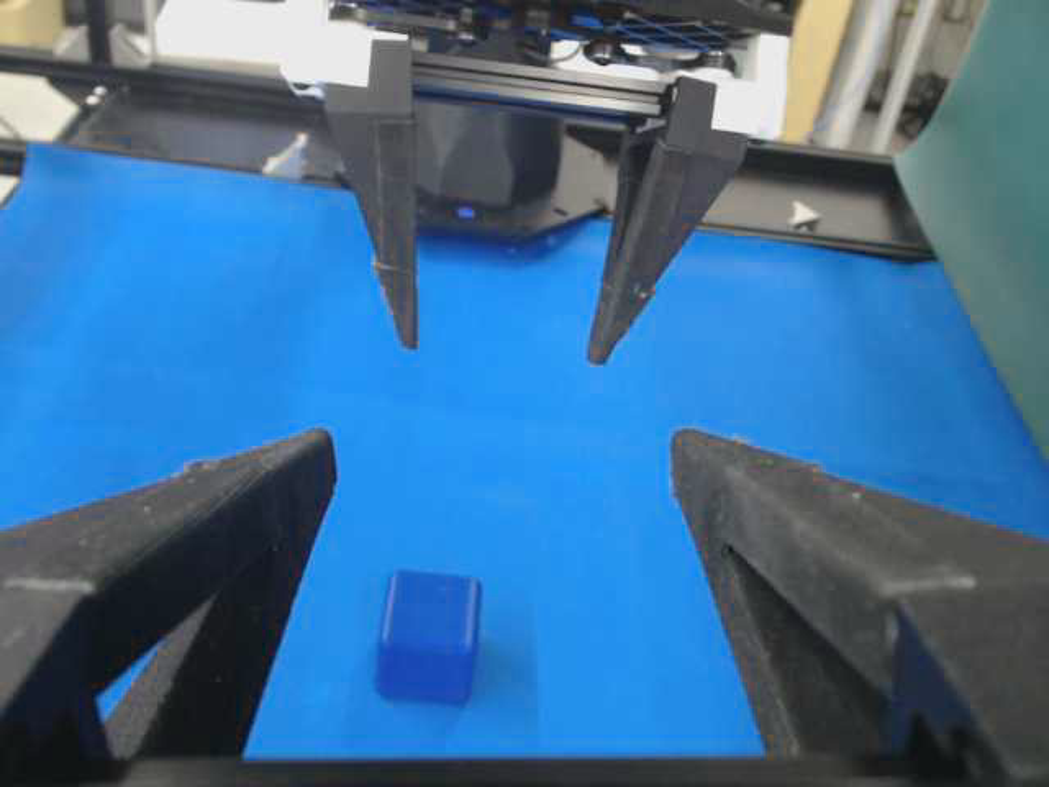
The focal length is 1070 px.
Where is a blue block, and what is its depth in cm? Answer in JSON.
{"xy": [431, 615], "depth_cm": 43.3}
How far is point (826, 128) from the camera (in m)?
2.412
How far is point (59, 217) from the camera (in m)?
0.699
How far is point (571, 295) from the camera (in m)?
0.710
